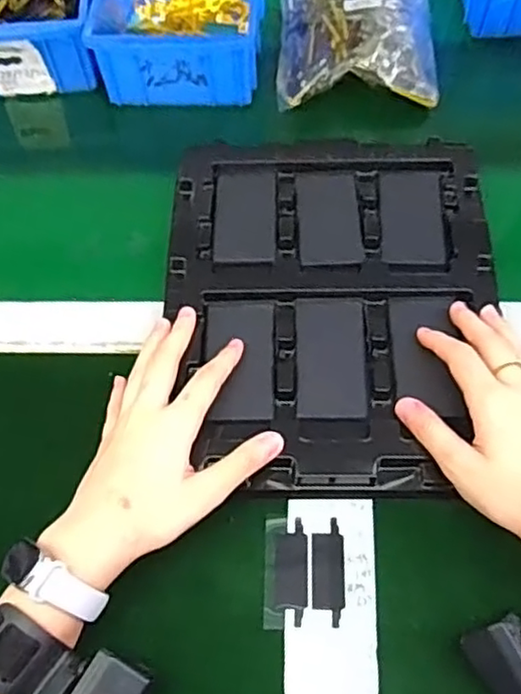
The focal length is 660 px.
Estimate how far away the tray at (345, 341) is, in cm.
44.8
